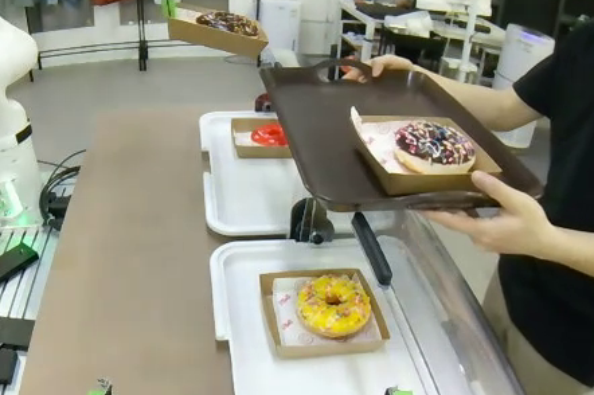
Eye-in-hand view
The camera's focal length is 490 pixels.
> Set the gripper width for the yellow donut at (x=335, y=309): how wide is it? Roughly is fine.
The real-world width of the yellow donut at (x=335, y=309) is close to 0.09 meters.
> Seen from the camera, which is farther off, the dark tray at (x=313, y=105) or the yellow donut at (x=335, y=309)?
Of the dark tray at (x=313, y=105) and the yellow donut at (x=335, y=309), the more remote from the camera is the dark tray.
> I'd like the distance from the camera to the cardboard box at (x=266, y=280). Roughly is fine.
The cardboard box at (x=266, y=280) is at a depth of 0.64 meters.
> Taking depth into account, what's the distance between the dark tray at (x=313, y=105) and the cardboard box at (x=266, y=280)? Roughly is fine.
The real-world distance between the dark tray at (x=313, y=105) and the cardboard box at (x=266, y=280) is approximately 0.27 meters.
